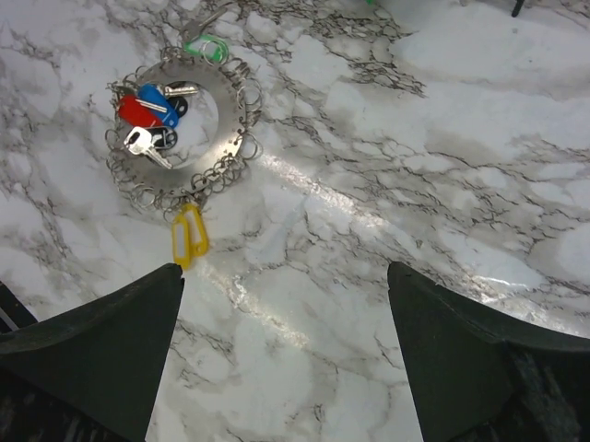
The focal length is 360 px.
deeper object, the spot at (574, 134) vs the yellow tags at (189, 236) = the yellow tags at (189, 236)
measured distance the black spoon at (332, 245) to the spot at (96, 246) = no black spoon in this image
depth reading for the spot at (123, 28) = 38.6 centimeters
